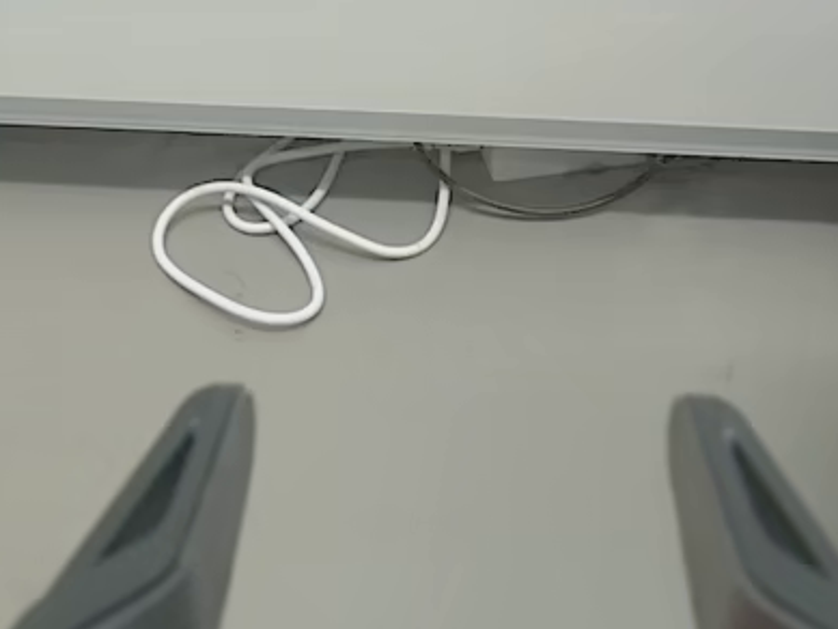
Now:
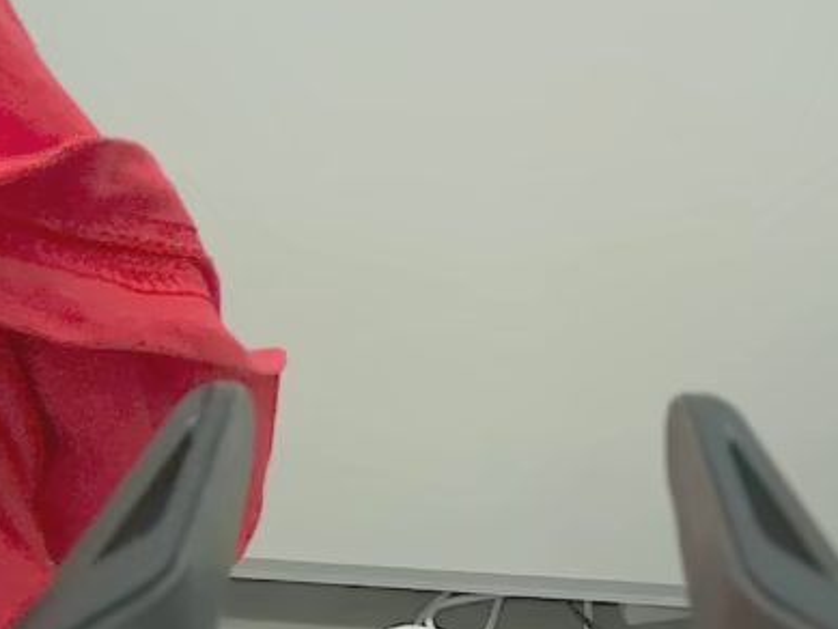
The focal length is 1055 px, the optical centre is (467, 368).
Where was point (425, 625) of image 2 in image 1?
[243, 183]
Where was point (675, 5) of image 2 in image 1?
out of view
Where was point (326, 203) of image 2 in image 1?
out of view
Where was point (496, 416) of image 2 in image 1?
out of view
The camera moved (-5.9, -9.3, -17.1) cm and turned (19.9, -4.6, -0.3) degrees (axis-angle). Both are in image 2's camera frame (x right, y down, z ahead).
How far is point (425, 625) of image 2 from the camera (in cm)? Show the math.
In image 1: (243, 183)
Lens distortion: small
With the camera's turn undone = (243, 183) rotated by (-19.9, 4.6, 0.3) degrees = (331, 552)
Parallax in x = 331 - 425 = -94 px
Pixels from centre = 331 - 467 = -136 px
Depth = (focal length × move right - pixels from centre × move ahead) / parallax = (1055 × (-5.9) - (-136) × (-17.1)) / (-94) = (-6224.5 - 2325.6) / (-94) = -8550.1 / (-94) = 91.0 cm
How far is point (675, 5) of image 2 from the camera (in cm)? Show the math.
In image 1: out of view, so can't triangulate
Depth by eye ≈ 63.7 cm
